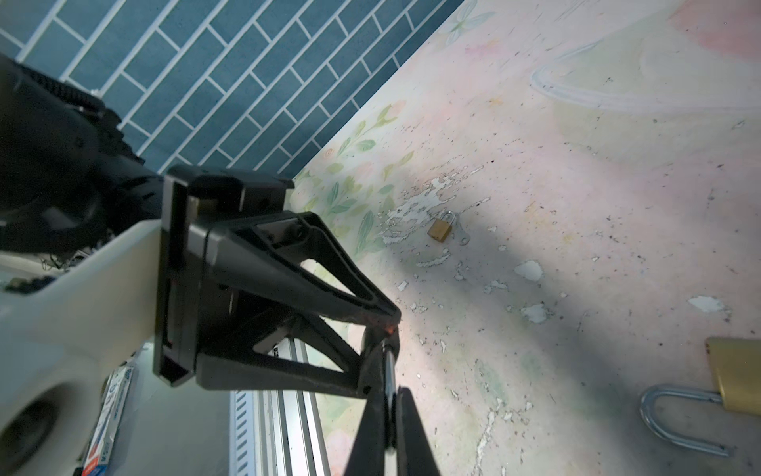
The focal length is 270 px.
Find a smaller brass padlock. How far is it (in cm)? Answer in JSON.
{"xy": [440, 230], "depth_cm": 29.6}
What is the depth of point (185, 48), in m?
0.460
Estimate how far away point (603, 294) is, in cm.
19.7
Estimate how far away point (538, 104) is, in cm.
31.0
